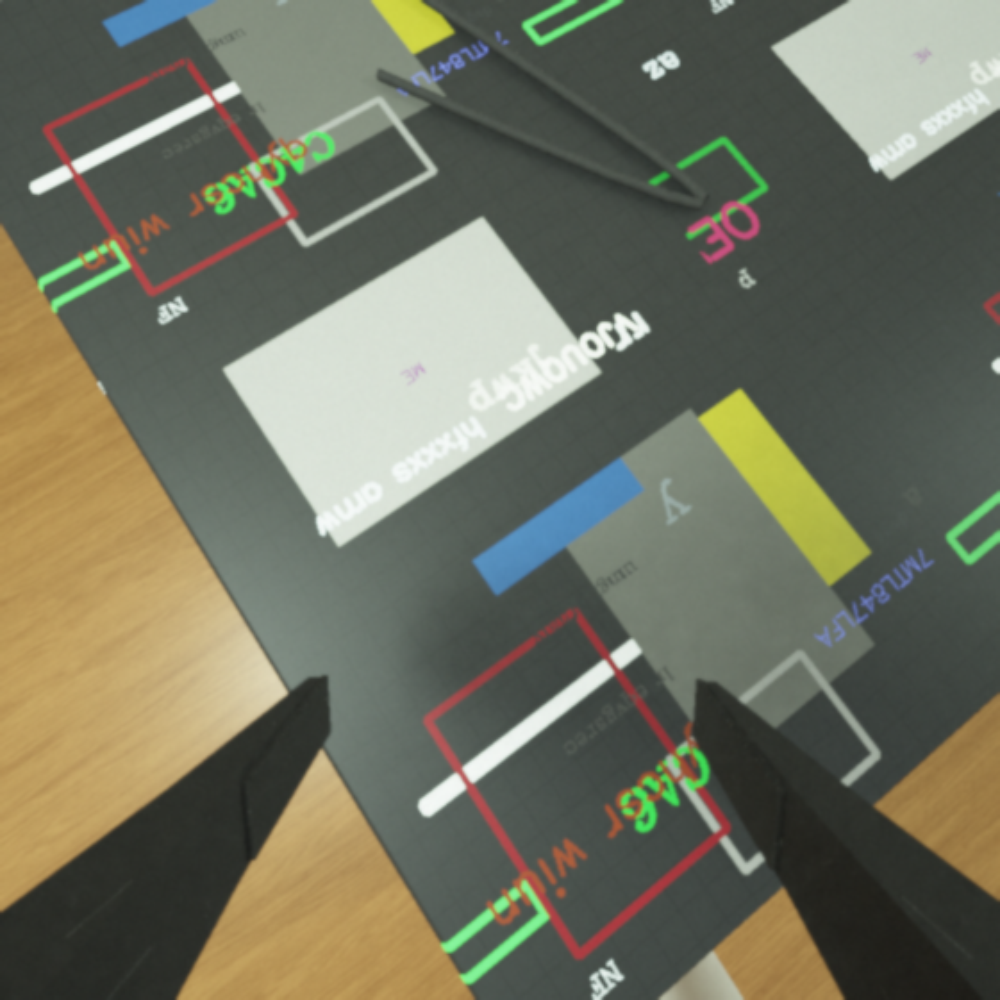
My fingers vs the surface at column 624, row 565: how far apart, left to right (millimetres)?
34 right
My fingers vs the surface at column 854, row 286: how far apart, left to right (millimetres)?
115 right
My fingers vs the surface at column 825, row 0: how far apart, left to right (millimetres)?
118 right
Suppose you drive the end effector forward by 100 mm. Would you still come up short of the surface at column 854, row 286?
no
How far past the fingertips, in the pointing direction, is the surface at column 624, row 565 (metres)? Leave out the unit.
0.042
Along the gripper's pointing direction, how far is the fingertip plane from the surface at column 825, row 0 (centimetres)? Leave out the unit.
11.3
